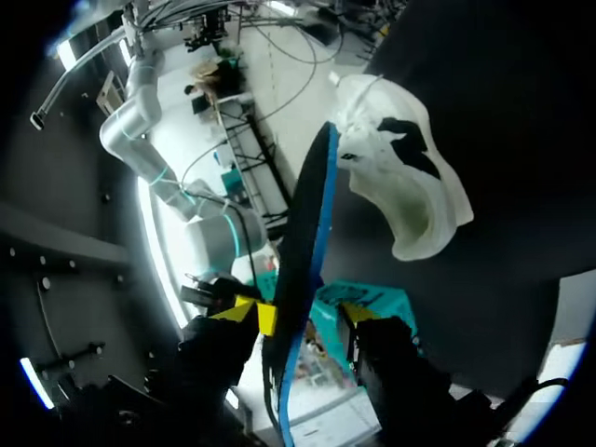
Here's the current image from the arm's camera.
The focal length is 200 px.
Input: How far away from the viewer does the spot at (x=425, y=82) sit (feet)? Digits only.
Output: 0.5
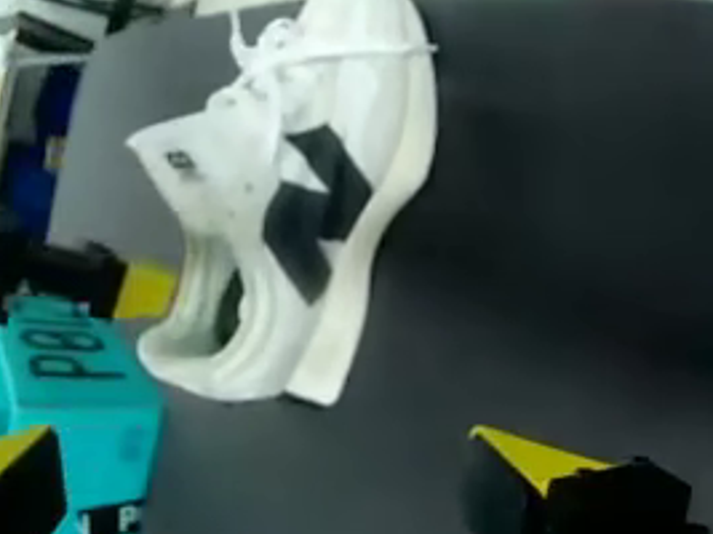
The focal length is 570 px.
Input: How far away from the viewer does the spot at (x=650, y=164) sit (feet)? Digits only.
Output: 0.8
